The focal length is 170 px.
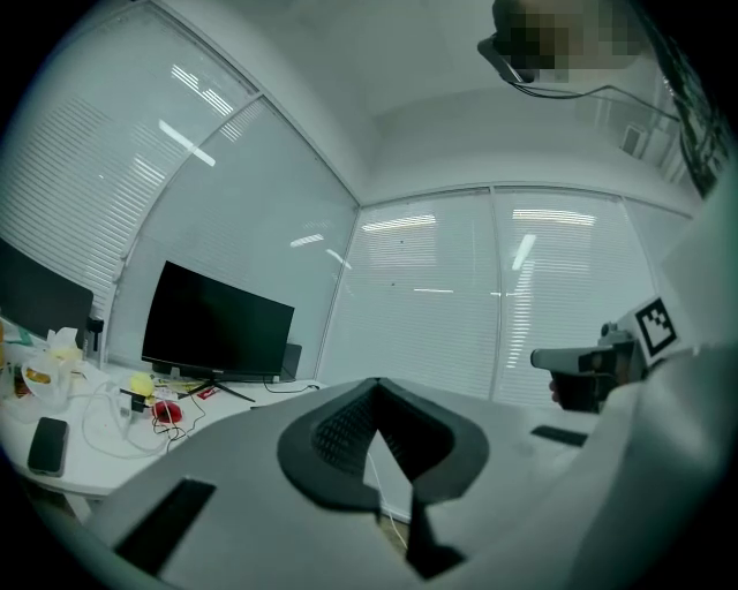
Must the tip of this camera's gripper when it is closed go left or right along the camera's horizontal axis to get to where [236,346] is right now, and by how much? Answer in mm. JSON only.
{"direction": "left", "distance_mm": 584}

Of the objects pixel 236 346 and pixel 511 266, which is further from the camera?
pixel 511 266

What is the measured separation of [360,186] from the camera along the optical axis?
163.8 cm

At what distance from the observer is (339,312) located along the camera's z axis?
135.5 cm

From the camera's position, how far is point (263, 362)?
0.724m

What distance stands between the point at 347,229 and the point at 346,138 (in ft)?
3.184

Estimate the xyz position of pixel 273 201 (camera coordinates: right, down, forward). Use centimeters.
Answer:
(-58.9, -56.8, 90.3)

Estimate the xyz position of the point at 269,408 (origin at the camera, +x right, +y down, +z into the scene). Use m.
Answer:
(-0.046, 0.052, 0.064)

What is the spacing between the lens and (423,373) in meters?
0.933

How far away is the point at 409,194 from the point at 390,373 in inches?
57.04

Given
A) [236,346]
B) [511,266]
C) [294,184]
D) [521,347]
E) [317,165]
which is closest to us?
[236,346]

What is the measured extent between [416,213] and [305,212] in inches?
34.13

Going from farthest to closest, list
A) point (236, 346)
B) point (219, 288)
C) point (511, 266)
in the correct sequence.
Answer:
1. point (511, 266)
2. point (236, 346)
3. point (219, 288)

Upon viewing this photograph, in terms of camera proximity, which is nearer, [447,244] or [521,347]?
[521,347]

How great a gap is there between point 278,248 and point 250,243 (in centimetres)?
17.6

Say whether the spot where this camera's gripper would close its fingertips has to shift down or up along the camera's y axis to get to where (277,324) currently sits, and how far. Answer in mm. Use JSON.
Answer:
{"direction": "down", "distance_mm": 96}

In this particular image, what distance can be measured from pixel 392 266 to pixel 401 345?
0.563m

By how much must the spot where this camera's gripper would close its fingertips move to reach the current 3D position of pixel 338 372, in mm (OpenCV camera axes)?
(-244, 514, 1075)

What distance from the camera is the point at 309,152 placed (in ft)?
3.511

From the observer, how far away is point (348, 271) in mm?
1449

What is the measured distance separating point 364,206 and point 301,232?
0.808 m

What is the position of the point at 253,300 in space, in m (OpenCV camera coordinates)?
(-0.529, 0.026, 0.696)

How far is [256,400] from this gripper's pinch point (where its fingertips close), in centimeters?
85.1

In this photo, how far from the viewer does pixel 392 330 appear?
3.631ft

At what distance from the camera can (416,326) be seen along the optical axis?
3.419ft

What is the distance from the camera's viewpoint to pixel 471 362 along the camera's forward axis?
32.93 inches

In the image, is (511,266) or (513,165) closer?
(511,266)
